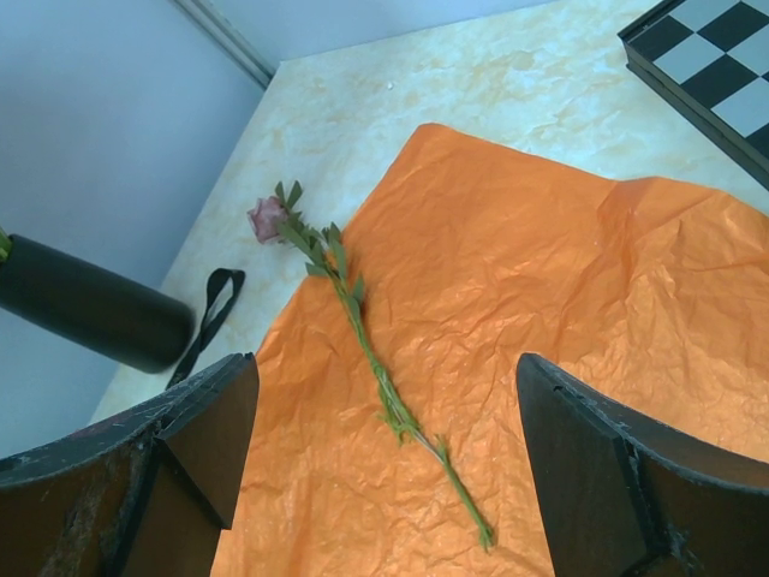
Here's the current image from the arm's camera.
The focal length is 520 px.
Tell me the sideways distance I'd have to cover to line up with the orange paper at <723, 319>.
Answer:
8.1 in to the right.
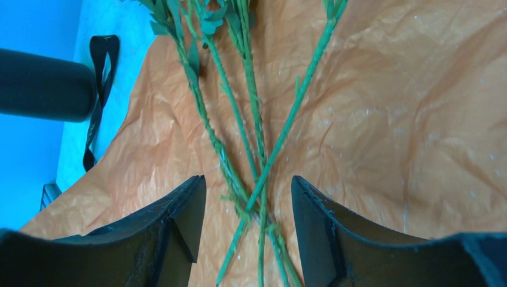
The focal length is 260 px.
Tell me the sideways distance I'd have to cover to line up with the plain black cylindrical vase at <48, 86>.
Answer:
11.6 in to the left.
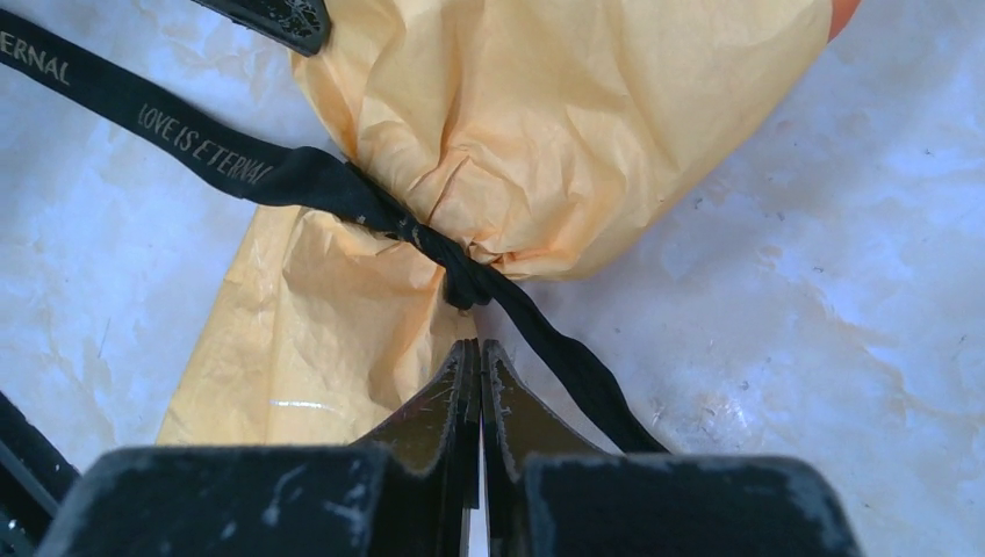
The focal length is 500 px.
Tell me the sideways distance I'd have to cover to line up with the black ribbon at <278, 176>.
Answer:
2.6 in to the left.
